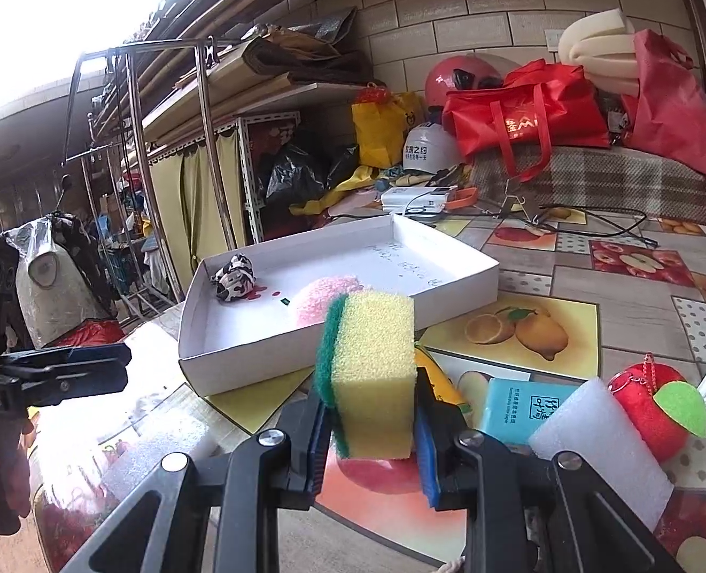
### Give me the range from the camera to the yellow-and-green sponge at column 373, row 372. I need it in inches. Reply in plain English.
Estimated at 3.5 inches.

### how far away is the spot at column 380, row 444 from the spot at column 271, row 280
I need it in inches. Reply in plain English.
I'd say 14.1 inches.

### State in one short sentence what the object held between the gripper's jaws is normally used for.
It is used for scrubbing and washing dishes or surfaces.

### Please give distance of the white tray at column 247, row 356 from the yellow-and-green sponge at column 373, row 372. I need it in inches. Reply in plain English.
Around 6.8 inches.

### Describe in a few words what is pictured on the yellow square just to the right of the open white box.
Orange or lemon-like fruit and leaves

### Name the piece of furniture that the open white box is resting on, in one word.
Table

